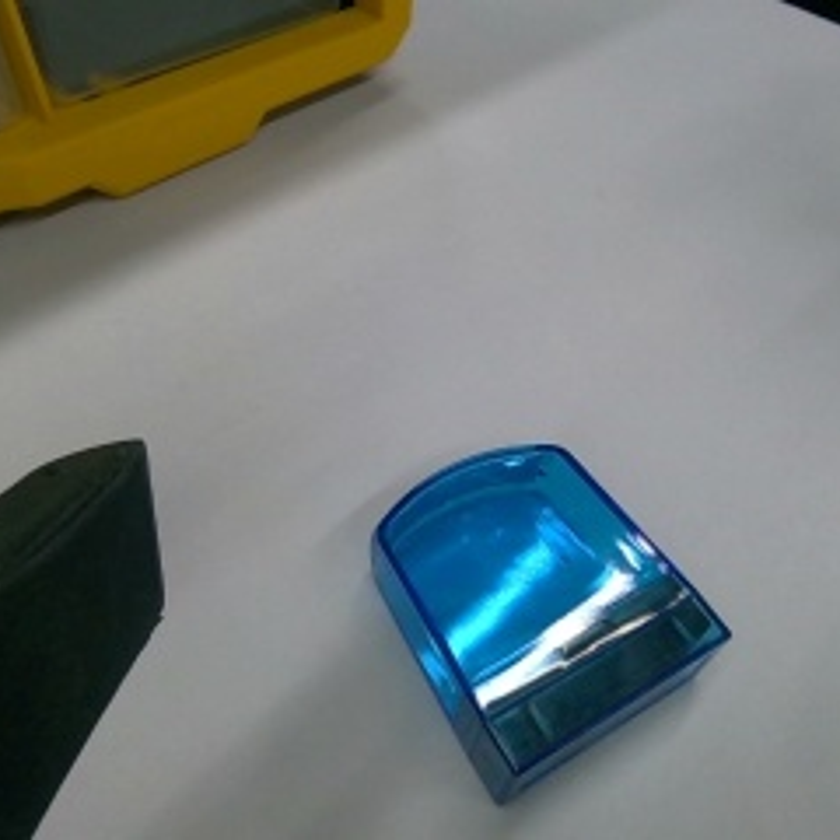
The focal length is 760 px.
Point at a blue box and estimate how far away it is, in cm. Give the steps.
Pixel: (558, 624)
Edges: (448, 469), (617, 723)
Apparent size = √((617 - 448)² + (723 - 469)²) = 305 px
Physical size ≈ 5.8 cm
Distance = focal length × physical size / apparent size = 760 × 5.8 / 305 = 14.5 cm
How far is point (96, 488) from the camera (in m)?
0.08
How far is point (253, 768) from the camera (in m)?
0.14
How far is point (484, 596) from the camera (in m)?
0.14
